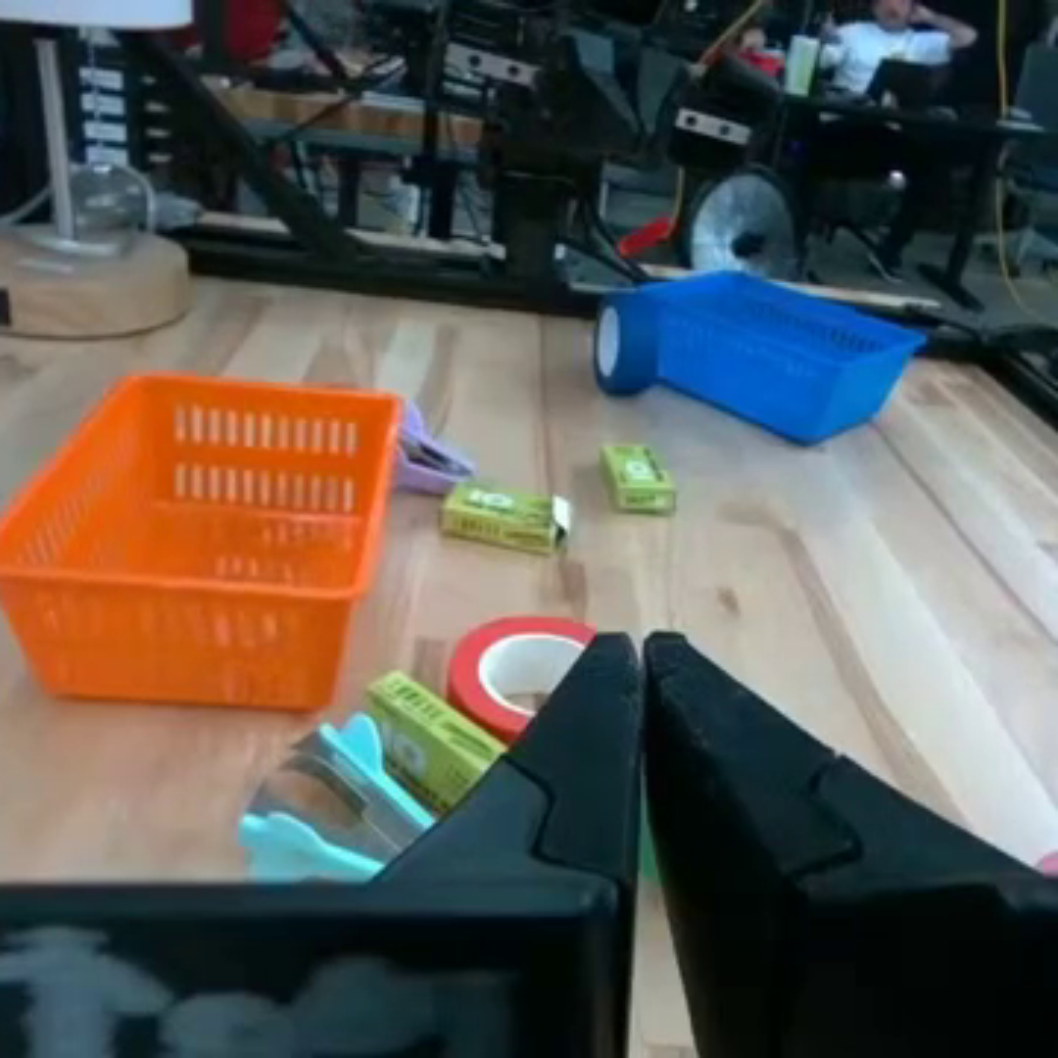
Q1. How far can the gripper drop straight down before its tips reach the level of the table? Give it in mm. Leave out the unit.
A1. 148

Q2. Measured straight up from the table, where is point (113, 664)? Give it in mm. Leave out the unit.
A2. 17

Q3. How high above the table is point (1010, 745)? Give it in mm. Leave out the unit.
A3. 0

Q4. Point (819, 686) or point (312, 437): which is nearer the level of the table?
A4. point (819, 686)

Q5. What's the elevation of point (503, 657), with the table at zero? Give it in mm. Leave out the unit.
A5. 17

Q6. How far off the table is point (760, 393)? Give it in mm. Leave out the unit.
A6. 22

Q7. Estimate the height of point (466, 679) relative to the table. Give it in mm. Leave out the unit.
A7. 16

